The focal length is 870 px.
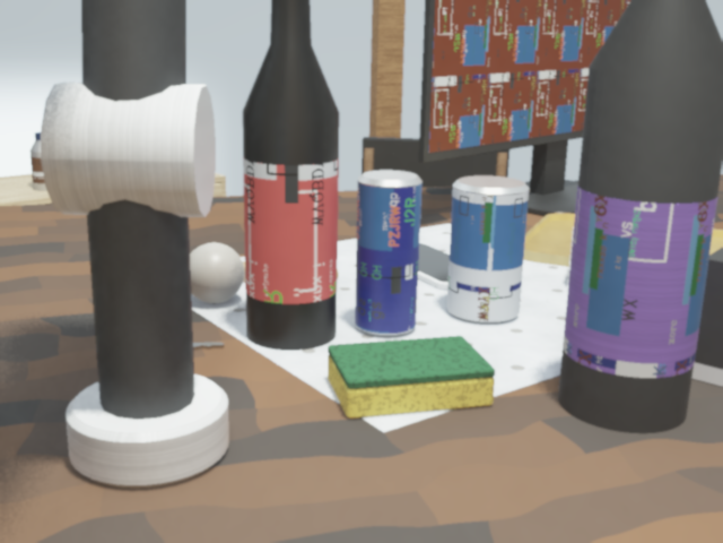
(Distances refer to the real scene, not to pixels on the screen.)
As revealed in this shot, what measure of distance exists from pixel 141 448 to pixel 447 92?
689 millimetres

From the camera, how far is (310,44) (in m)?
0.663

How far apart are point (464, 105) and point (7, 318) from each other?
59.8 cm

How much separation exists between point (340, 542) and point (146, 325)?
16.0 cm

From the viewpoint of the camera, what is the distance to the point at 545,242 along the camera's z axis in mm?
1035

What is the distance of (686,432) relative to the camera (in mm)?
578

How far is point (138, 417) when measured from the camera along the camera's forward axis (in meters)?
0.502

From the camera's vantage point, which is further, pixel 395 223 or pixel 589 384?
pixel 395 223

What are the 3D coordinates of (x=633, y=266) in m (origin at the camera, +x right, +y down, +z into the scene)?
(0.170, -0.003, 0.546)

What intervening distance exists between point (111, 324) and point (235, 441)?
0.388ft

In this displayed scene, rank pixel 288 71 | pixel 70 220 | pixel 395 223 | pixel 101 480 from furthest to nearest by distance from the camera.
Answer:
pixel 70 220, pixel 395 223, pixel 288 71, pixel 101 480

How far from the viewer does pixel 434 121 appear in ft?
3.439

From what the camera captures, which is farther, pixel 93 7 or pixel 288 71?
pixel 288 71

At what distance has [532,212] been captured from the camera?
3.912ft

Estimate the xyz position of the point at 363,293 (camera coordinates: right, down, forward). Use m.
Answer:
(0.001, 0.018, 0.726)

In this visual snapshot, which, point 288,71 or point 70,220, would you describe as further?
point 70,220

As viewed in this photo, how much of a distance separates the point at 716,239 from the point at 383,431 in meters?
0.670

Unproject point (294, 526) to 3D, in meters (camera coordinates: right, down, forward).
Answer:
(-0.036, 0.136, 0.464)

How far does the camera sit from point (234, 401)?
2.001ft

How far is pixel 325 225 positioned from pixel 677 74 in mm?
287

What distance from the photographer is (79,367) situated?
0.661 metres

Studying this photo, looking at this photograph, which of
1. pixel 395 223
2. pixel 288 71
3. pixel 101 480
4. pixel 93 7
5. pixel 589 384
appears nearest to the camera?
pixel 93 7

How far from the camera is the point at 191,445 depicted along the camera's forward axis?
1.639 ft
